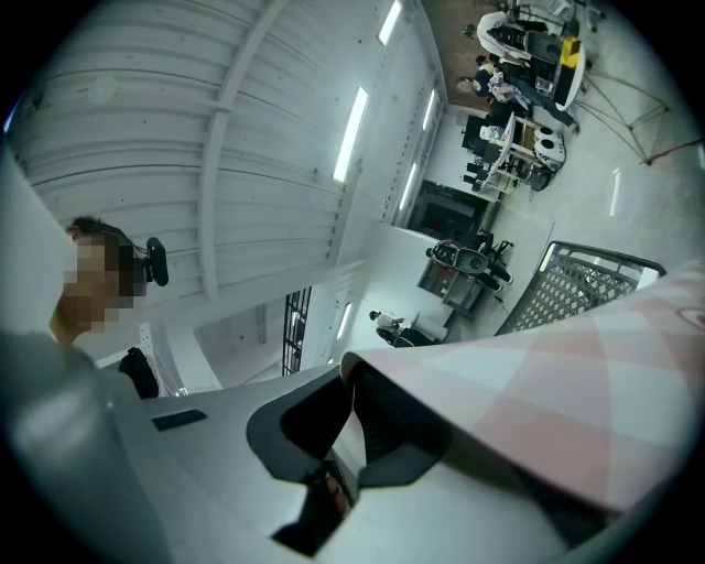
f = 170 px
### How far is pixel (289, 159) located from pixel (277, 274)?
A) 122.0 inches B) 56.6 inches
B

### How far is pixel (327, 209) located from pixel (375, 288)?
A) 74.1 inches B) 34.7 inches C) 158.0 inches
A

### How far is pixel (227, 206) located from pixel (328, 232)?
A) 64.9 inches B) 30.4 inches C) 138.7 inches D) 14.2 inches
A

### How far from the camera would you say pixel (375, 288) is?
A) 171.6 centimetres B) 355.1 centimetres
B

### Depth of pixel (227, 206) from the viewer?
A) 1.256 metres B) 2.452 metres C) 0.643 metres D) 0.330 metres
A

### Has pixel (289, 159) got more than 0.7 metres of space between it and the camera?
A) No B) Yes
B

